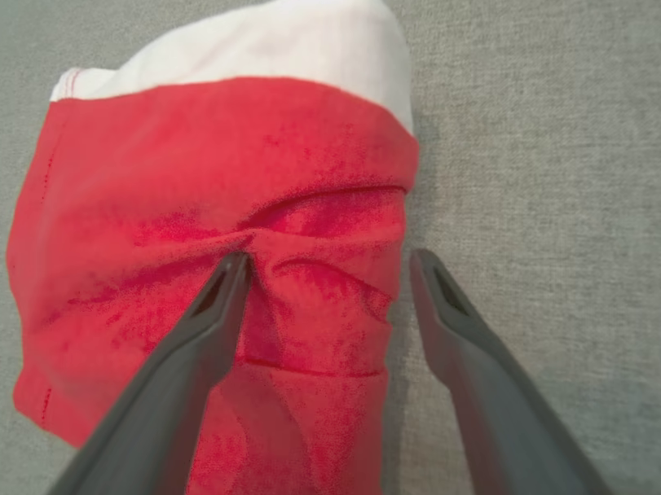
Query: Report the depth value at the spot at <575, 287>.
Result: 11.3 centimetres.
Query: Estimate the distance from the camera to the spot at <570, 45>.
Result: 13.1 centimetres.
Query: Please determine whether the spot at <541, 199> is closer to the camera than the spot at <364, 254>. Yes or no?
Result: No.
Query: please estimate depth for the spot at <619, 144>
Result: 11.8 centimetres.
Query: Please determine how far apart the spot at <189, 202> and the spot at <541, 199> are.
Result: 10.1 centimetres.
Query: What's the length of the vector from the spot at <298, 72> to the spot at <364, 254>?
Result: 4.8 centimetres.
